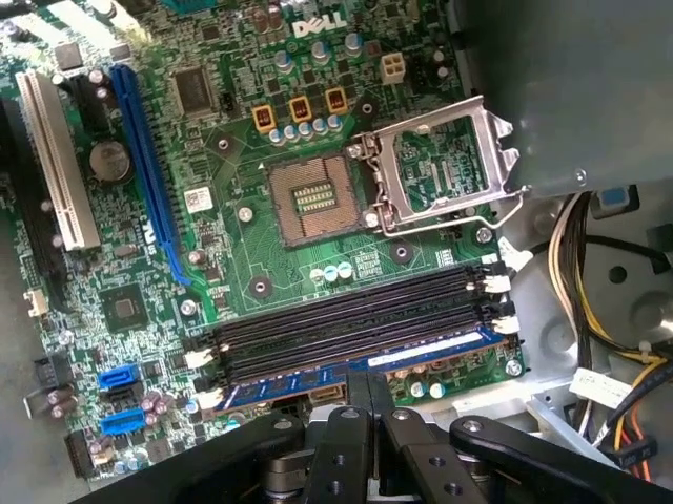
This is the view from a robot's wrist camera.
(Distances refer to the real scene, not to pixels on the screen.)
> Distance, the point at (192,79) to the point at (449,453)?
20.2 cm.
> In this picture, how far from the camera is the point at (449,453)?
9.2 cm.
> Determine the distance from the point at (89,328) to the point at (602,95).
24.7 cm.
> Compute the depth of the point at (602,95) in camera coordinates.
12.6 cm.
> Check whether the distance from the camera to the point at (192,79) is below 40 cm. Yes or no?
Yes.
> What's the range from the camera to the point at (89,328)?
21.7 cm.
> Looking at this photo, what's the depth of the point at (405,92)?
21.0 cm.
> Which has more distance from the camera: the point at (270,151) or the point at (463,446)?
The point at (270,151).
